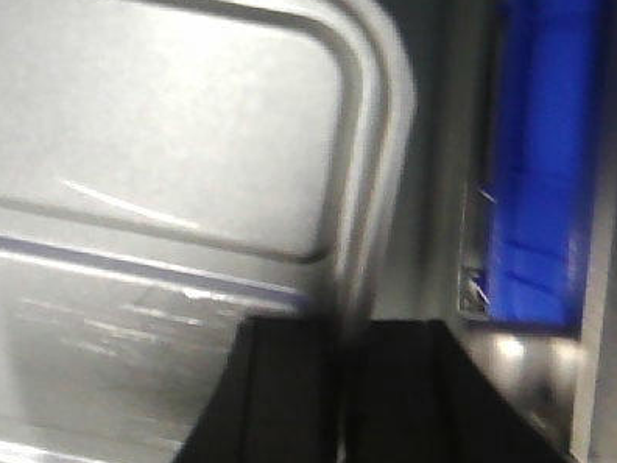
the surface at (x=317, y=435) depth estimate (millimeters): 87
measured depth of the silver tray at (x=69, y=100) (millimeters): 124
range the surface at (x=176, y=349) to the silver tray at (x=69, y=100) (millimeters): 45
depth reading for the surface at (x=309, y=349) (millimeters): 106
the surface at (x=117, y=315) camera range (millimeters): 132
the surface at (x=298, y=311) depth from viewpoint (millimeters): 124
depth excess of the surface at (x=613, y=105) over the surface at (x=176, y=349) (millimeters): 137
